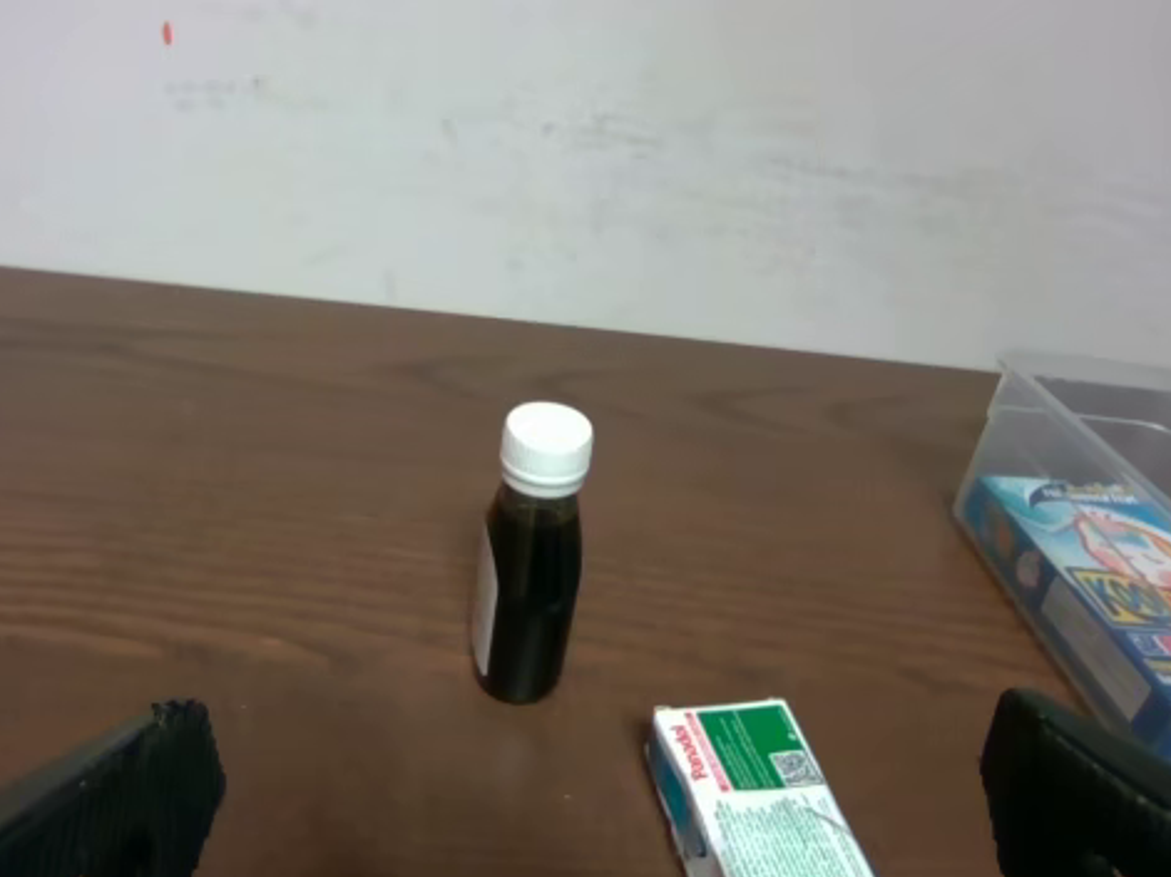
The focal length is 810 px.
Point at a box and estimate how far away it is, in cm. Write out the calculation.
Pixel: (762, 833)
Edge pixels: (672, 833), (824, 780)
Span in pixels = √((824 − 672)² + (833 − 780)²) = 161 px
Physical span ≈ 5.2 cm
Distance from the camera = focal length × physical span ÷ span in pixels = 810 × 5.2 ÷ 161 = 26.2 cm
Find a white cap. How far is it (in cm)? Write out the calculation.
Pixel: (545, 448)
Edge pixels: (545, 403), (545, 495)
Span in pixels = 495 − 403 = 92 px
Physical span ≈ 3.1 cm
Distance from the camera = focal length × physical span ÷ span in pixels = 810 × 3.1 ÷ 92 = 27.3 cm
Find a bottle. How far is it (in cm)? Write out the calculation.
Pixel: (530, 560)
Edge pixels: (481, 546), (579, 558)
Span in pixels = √((579 − 481)² + (558 − 546)²) = 99 px
Physical span ≈ 3.5 cm
Distance from the camera = focal length × physical span ÷ span in pixels = 810 × 3.5 ÷ 99 = 28.6 cm
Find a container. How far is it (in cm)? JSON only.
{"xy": [1142, 431], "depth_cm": 44.1}
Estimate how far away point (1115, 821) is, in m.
0.072
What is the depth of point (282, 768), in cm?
27.2
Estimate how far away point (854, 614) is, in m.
0.384
